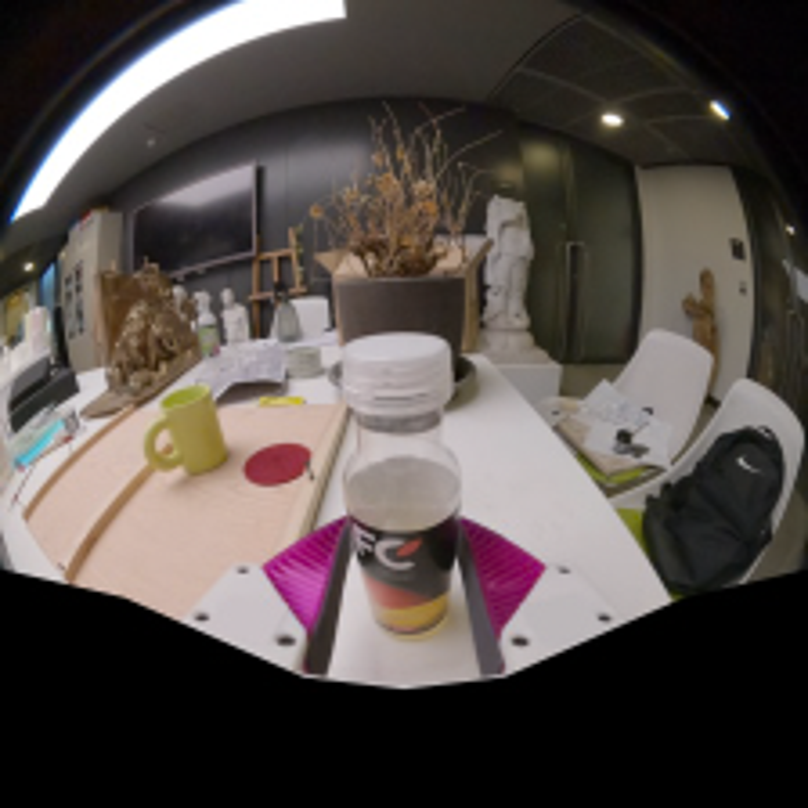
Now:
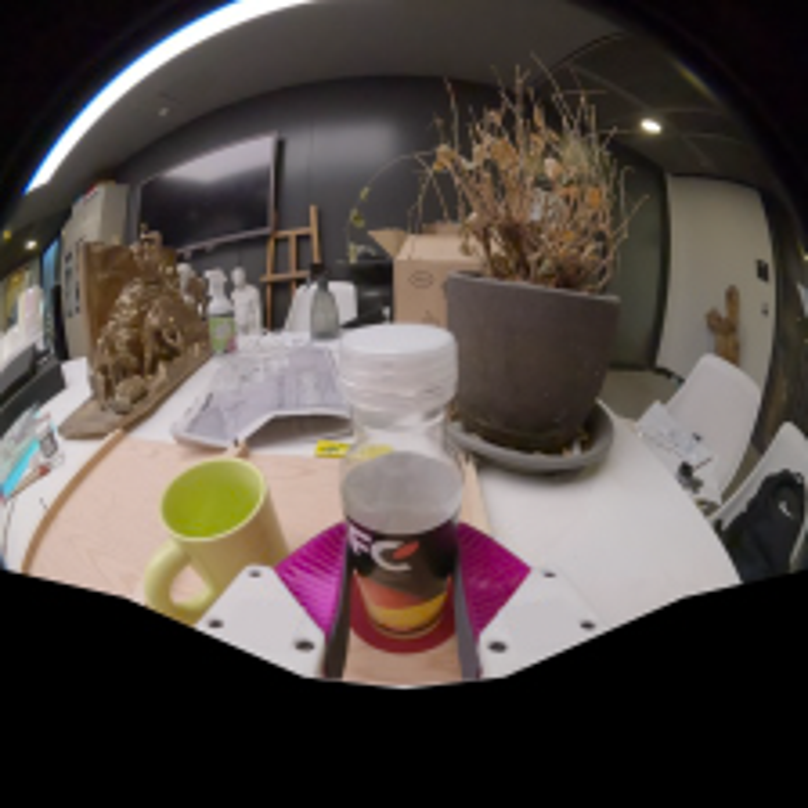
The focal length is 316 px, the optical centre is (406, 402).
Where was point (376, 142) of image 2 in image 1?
[348, 164]
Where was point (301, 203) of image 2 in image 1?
[281, 227]
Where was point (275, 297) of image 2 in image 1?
[262, 314]
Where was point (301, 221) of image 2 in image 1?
[281, 243]
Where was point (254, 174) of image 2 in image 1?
[238, 201]
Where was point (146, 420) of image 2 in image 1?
[151, 400]
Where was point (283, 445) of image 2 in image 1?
[239, 403]
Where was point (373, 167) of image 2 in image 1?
[344, 189]
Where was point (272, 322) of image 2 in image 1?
[260, 337]
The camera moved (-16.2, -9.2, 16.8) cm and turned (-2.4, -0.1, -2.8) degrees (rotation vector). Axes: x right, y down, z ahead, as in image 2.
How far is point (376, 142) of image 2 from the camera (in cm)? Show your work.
Match in image 1: (348, 164)
Lens distortion: too large to triangulate
Depth by eye ≈ 171.8 cm
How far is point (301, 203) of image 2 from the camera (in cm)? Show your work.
Match in image 1: (281, 227)
Lens distortion: too large to triangulate
Depth by eye ≈ 190.5 cm
